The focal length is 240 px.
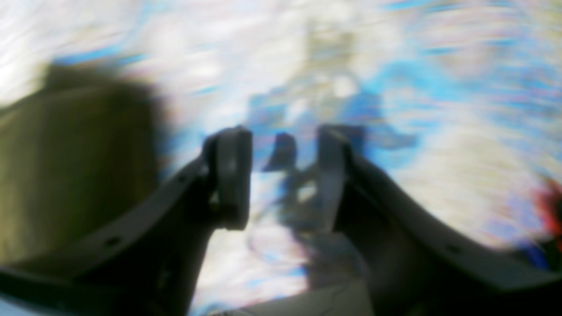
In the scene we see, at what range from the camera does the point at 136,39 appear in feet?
0.583

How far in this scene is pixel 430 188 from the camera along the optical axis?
0.229 metres

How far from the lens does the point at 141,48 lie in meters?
0.179

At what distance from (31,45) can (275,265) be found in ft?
0.851

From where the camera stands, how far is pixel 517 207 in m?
0.245

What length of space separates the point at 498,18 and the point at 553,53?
6.7 cm

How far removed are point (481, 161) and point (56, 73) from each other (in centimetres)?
36.9

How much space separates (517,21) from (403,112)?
12.4 centimetres

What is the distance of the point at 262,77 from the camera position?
0.632ft

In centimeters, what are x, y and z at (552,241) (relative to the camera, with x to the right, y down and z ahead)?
(30.2, 9.2, 26.0)

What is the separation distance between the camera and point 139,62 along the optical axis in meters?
0.181

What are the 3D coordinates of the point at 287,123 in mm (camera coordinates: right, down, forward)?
(6, -29, 203)

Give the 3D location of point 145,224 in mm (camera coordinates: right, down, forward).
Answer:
(-35, 17, 62)

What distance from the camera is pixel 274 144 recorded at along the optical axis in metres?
0.205

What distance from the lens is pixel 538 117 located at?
0.225 metres

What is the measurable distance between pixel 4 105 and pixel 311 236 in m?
0.268

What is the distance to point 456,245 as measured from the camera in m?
0.055

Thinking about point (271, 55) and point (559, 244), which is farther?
point (559, 244)

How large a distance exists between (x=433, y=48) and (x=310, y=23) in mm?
107
